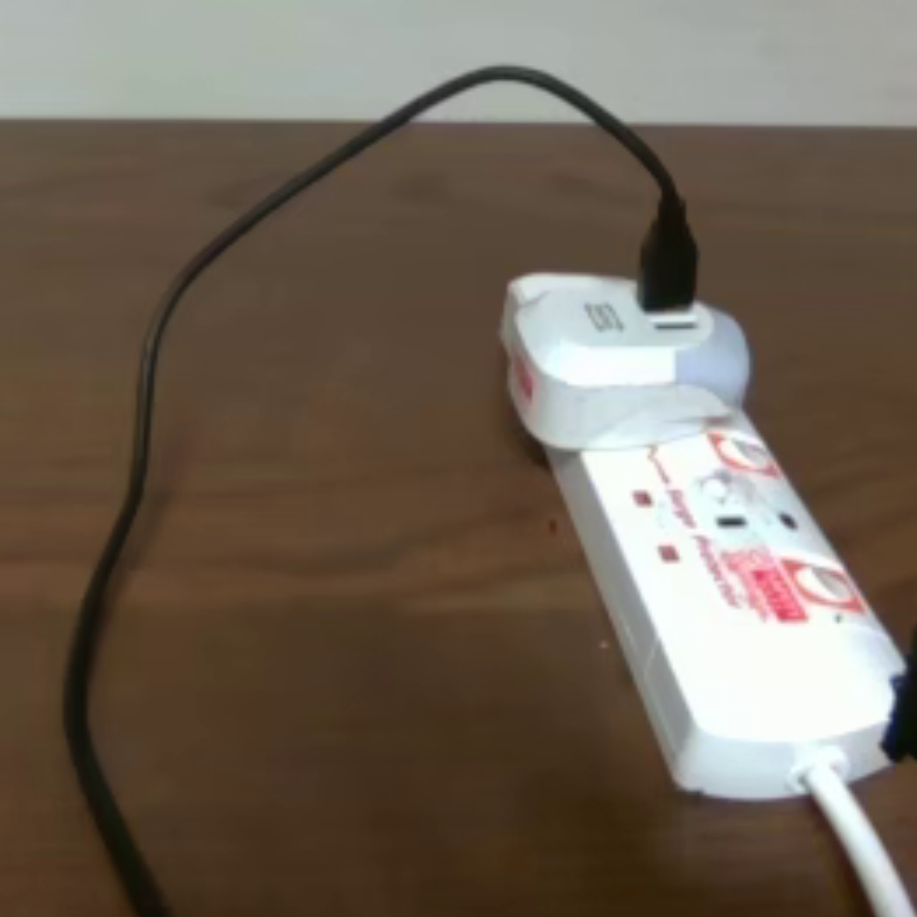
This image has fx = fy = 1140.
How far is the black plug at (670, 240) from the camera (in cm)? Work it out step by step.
True size ≈ 3.5 cm
Endpoints: (664, 311), (675, 196)
Size in pixels = √((675 - 664)² + (311 - 196)²) = 116 px
Distance from the camera = focal length · true size / size in pixels = 1140 · 3.5 / 116 = 34.4 cm
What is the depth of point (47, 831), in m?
0.26
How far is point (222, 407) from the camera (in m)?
0.40
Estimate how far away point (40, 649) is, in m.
0.31
